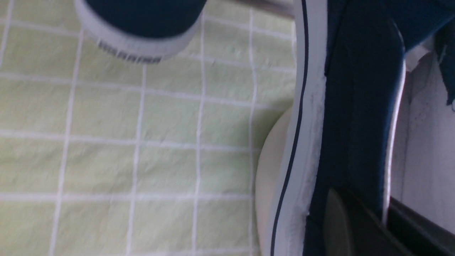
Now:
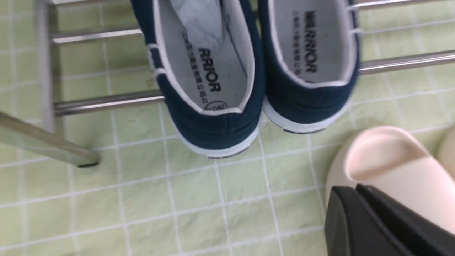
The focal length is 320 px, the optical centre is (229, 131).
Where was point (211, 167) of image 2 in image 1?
[136, 90]
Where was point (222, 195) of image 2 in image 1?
[140, 130]
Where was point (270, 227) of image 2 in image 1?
[189, 183]
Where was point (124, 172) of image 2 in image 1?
[7, 60]
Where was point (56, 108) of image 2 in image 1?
out of view
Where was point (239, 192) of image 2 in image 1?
[163, 133]
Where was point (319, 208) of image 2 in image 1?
[248, 174]
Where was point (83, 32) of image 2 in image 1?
out of view
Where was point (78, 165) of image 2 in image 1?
out of view
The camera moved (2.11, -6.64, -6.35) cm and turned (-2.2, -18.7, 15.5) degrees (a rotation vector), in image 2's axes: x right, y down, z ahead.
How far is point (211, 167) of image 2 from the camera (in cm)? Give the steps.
In image 1: (136, 90)
Lens distortion: small
With the camera's turn undone = (136, 90) rotated by (2.2, 18.7, -15.5) degrees = (233, 91)
Shift in y = 91 - 167 = -76 px
Pixels from centre = 91 - 131 = -40 px
Depth = (focal length · move down - pixels from centre · move ahead) / shift = (320 · (-6.64) - (-40) · (-6.35)) / (-76) = (-2124.8 - 254) / (-76) = -2378.8 / (-76) = 31.3 cm
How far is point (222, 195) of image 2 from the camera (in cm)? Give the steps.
In image 1: (140, 130)
Lens distortion: small
With the camera's turn undone = (140, 130) rotated by (2.2, 18.7, -15.5) degrees = (247, 127)
Shift in y = 127 - 195 = -68 px
Pixels from centre = 127 - 131 = -4 px
Depth = (focal length · move down - pixels from centre · move ahead) / shift = (320 · (-6.64) - (-4) · (-6.35)) / (-68) = (-2124.8 - 25.4) / (-68) = -2150.2 / (-68) = 31.6 cm
